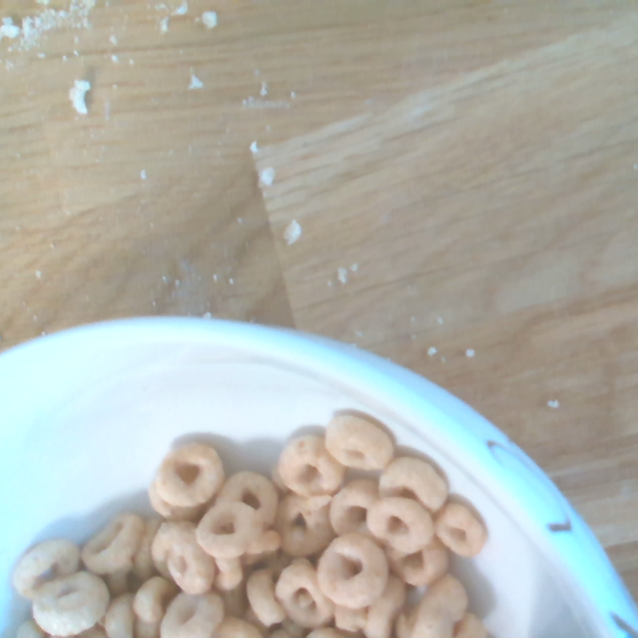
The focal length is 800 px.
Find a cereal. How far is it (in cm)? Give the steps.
Position in the image: (356, 441)
Opposite edges: (326, 428), (390, 460)
Apparent size = √((390 - 326)² + (460 - 428)²) = 72 px
Actual size ≈ 1.4 cm
Distance = focal length · actual size / apparent size = 800 · 1.4 / 72 = 15.6 cm
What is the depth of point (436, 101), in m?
0.169
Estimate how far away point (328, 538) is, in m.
0.161
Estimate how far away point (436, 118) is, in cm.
16.9
